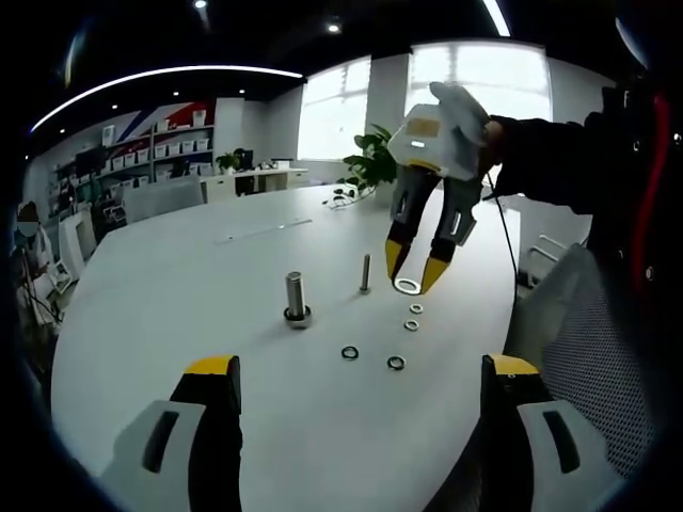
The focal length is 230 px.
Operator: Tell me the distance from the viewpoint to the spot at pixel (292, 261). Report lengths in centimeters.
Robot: 42.3 cm
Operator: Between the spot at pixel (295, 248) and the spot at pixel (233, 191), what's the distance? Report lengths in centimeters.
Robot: 266.1 cm
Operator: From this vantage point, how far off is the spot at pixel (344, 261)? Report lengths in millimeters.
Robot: 439 mm
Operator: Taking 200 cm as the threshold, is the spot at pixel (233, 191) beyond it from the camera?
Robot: Yes
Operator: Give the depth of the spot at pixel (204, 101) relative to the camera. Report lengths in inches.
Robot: 133.7 in
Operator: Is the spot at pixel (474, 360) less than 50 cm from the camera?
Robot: Yes
